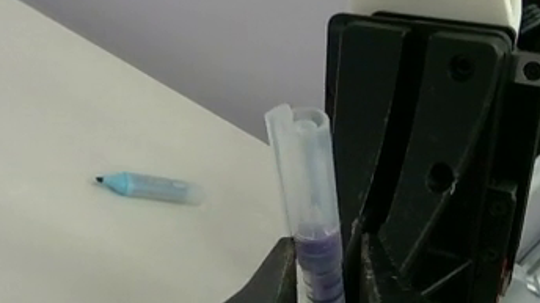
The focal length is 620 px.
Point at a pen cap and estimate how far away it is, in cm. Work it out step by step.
Location: (297, 131)
Edges: (280, 174), (333, 167)
Size in the image = sqrt((333 - 280)^2 + (174 - 167)^2) = 53 px
Actual size: about 1.1 cm
Distance = focal length * actual size / size in the image = 620 * 1.1 / 53 = 12.9 cm
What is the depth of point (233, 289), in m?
0.54
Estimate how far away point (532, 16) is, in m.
0.24
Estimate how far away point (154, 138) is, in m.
0.64
